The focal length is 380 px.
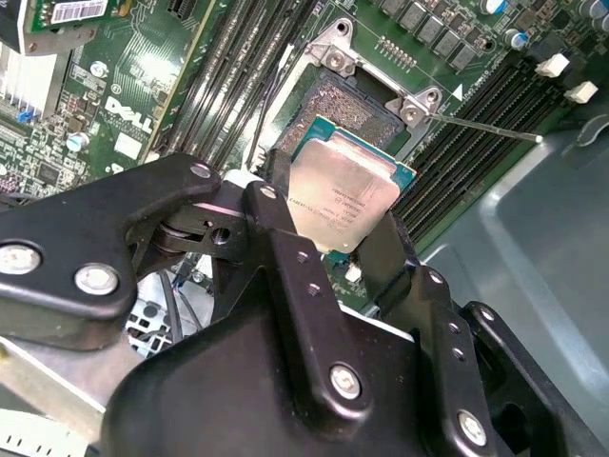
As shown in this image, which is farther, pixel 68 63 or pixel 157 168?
pixel 68 63

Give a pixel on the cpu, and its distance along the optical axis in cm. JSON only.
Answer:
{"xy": [350, 187], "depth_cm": 14.5}

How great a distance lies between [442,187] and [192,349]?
0.184m

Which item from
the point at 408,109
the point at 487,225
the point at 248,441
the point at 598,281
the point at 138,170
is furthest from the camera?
the point at 487,225

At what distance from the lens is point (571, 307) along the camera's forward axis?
0.146 meters

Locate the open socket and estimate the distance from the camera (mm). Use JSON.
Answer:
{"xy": [344, 103], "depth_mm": 189}

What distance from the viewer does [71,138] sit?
0.677ft

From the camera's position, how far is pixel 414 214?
22.5cm

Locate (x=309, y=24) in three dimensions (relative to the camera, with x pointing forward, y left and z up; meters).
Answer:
(0.174, -0.003, 0.094)

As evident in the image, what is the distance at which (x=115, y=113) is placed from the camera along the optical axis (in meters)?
0.204

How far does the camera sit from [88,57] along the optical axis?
7.41 inches

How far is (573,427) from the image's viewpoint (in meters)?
0.085

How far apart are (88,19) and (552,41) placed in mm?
195

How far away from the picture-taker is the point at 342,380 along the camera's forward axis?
0.203 feet

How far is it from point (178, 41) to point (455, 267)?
0.187 meters

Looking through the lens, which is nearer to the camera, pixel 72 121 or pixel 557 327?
pixel 557 327

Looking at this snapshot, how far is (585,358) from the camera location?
0.132m

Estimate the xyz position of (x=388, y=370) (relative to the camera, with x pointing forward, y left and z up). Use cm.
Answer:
(7.8, -1.8, -3.0)

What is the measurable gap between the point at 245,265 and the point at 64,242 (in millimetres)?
42
